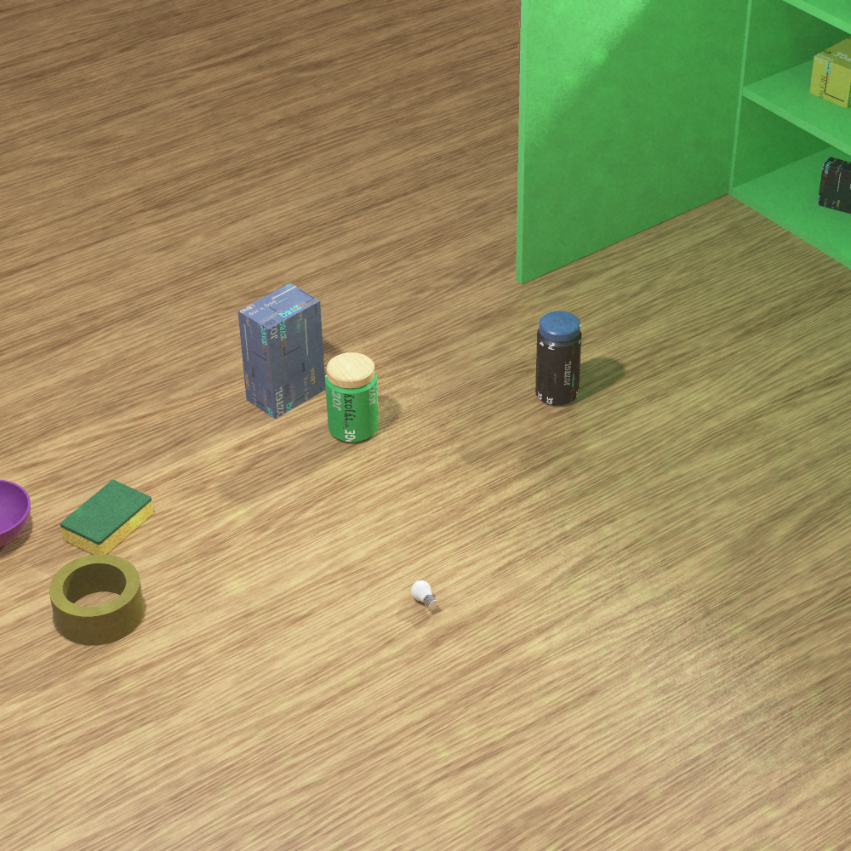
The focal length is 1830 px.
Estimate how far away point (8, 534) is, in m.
2.290
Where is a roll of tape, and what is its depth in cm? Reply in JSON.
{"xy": [101, 617], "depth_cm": 216.2}
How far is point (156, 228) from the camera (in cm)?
290.8
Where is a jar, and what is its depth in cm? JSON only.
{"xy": [558, 358], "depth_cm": 247.9}
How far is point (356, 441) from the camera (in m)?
2.473
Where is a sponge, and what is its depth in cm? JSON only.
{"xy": [106, 518], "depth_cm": 232.2}
